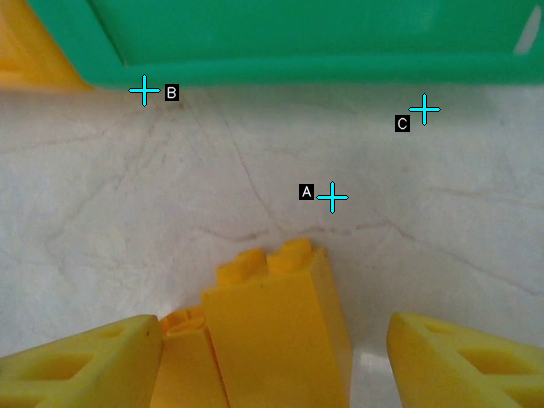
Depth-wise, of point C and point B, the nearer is point C.
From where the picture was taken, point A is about 11.0 centimeters away.
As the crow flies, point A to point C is 3.8 centimeters.
